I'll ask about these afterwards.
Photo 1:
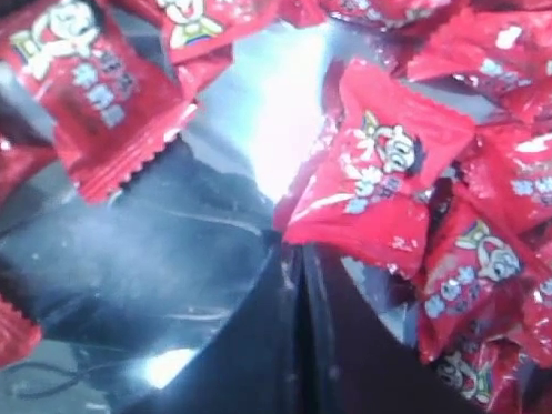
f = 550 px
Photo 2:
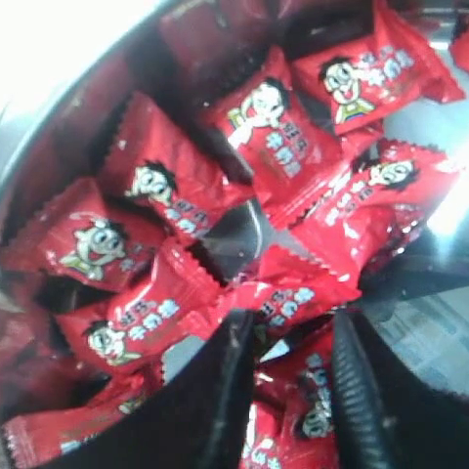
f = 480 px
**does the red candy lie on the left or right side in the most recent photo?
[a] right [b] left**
a

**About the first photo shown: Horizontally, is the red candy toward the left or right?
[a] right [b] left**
b

